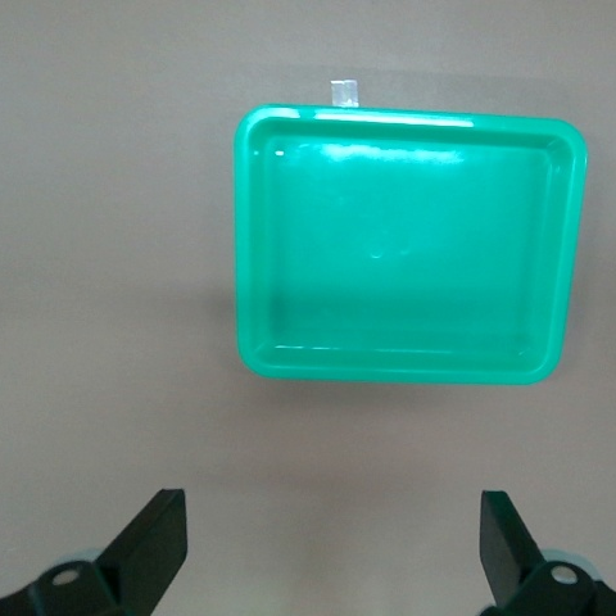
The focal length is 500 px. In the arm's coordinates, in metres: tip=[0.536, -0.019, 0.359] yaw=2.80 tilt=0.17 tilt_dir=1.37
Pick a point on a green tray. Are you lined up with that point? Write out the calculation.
Green tray: pixel (406, 238)
Spot straight below the gripper: (346, 282)
Gap right in the picture ~ 0.063 m
Gap up in the picture ~ 0.045 m
Picture right, in the arm's axes = (cos(yaw), sin(yaw)) = (cos(2.80), sin(2.80)) = (-0.942, 0.335)
Picture up, in the arm's axes = (-sin(yaw), cos(yaw)) = (-0.335, -0.942)
Move = gap right * picture right + gap up * picture up = 0.063 * (-0.942, 0.335) + 0.045 * (-0.335, -0.942) = (-0.074, -0.021) m
New position = tip + move = (0.536, -0.019) + (-0.074, -0.021) = (0.462, -0.040) m
Distance to move = sqrt((-0.074)**2 + (-0.021)**2) = 0.077 m
Lined up (within 0.02 m)? 0.077 >= 0.02, so no
